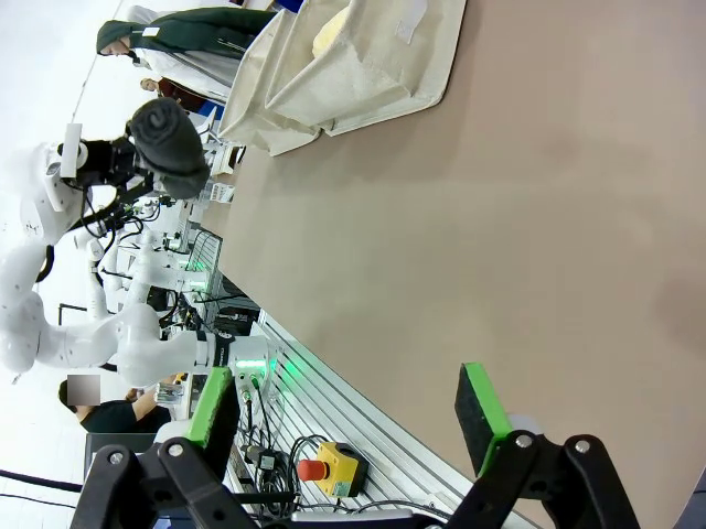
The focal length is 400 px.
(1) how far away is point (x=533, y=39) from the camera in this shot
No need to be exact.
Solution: Close to 29cm.
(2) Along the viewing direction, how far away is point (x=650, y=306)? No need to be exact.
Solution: Around 19cm.
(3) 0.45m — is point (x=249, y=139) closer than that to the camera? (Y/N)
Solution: N
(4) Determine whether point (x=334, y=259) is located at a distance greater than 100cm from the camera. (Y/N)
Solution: N
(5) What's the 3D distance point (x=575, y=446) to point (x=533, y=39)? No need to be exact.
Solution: 35cm or so.
